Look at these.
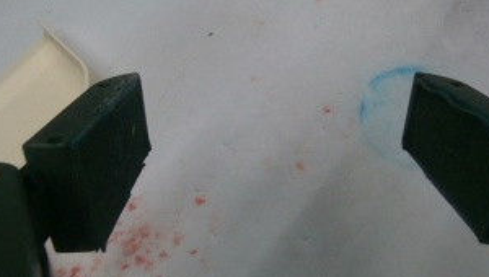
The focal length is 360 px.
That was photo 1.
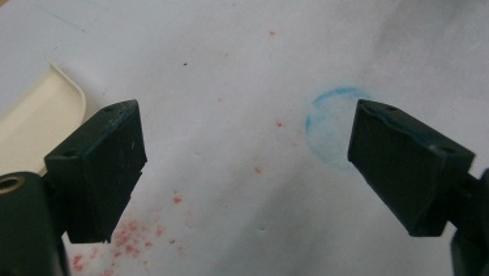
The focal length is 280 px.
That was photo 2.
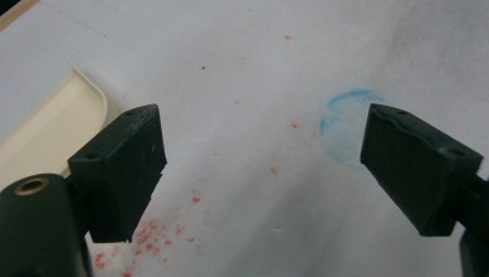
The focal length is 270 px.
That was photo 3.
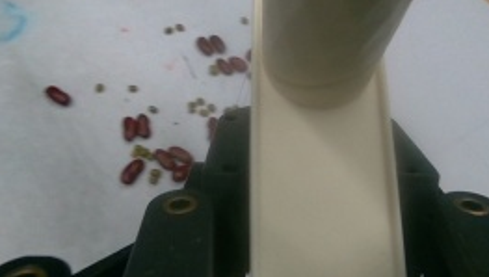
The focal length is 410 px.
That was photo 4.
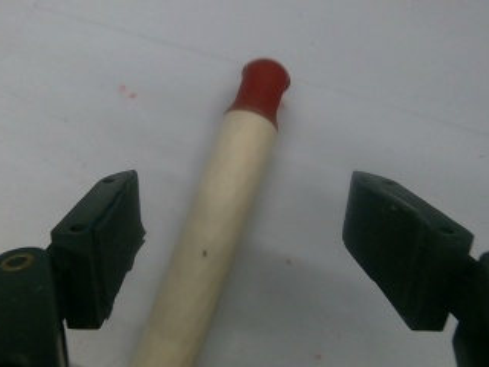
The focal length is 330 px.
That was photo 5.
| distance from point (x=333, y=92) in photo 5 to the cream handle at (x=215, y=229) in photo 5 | 9.3 cm |
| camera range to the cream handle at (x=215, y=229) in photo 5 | 13.0 cm |
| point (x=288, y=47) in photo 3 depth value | 18.7 cm |
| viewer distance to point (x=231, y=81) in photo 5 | 16.3 cm |
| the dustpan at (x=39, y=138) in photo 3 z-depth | 20.4 cm |
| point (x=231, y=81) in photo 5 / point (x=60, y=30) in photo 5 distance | 9.0 cm |
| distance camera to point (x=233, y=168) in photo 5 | 13.5 cm |
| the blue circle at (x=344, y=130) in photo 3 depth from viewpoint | 14.7 cm |
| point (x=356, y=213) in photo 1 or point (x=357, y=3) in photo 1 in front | Point (x=356, y=213) in photo 1 |
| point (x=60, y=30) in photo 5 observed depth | 15.9 cm |
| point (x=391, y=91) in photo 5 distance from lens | 17.4 cm |
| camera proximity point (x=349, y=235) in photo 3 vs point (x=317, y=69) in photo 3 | Point (x=349, y=235) in photo 3 |
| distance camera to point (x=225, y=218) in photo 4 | 7.9 cm |
